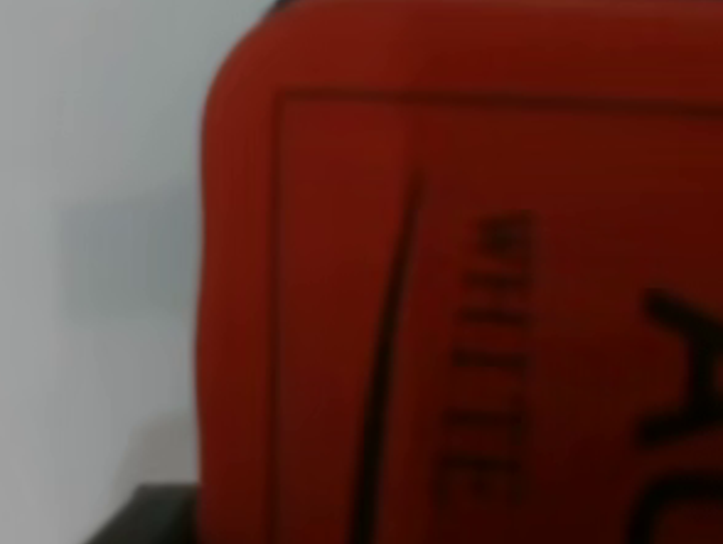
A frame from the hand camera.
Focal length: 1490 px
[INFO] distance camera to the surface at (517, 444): 4.5 inches
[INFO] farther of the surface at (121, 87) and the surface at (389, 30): the surface at (121, 87)
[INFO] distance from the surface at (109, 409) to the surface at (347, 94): 2.8 inches
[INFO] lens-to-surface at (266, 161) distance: 4.4 inches
